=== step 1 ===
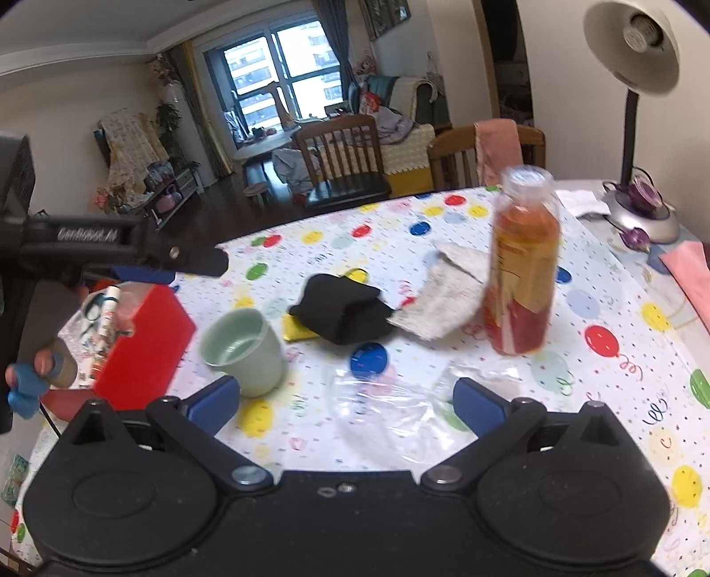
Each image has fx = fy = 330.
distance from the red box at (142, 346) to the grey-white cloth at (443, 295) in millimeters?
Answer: 392 mm
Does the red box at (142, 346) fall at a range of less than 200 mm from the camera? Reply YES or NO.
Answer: NO
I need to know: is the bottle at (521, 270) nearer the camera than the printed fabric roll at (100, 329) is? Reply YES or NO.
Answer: YES
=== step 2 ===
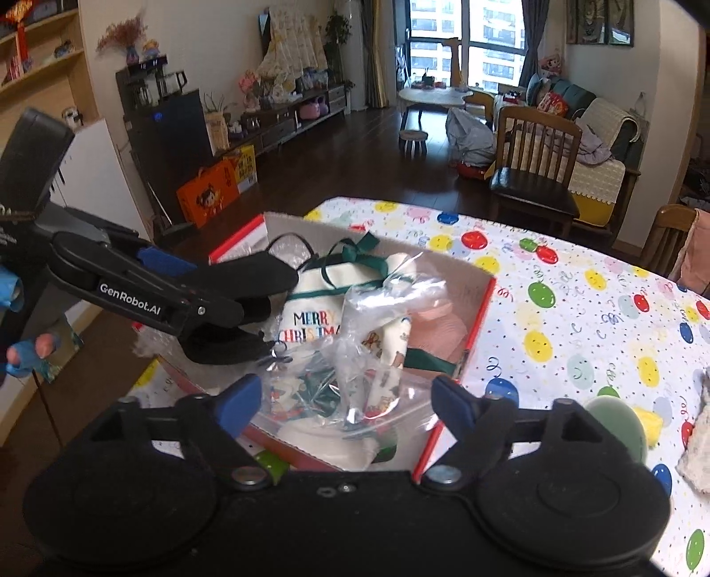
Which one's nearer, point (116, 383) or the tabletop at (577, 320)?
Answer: The tabletop at (577, 320)
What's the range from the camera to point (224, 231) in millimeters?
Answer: 1971 mm
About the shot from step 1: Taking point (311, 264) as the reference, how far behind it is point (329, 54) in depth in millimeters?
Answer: 3230 mm
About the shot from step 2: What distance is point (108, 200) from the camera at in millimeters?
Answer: 1429 mm
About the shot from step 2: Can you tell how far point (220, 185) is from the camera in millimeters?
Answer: 2117 mm
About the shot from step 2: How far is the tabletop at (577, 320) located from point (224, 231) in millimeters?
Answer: 1999 mm
